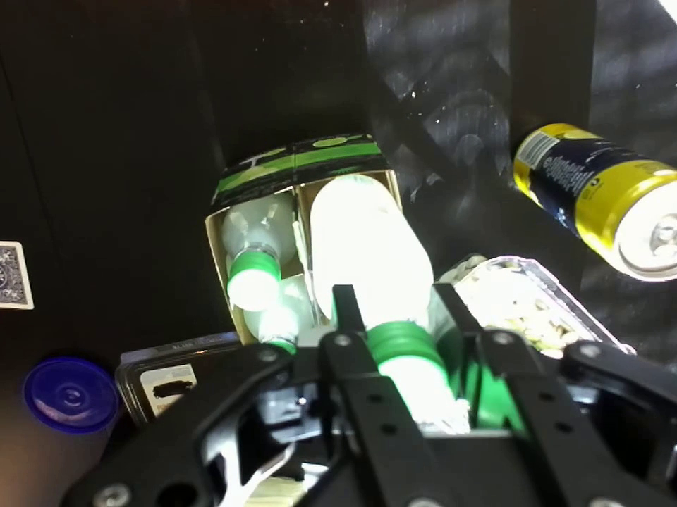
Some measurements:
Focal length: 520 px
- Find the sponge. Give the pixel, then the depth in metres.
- No sponge in view
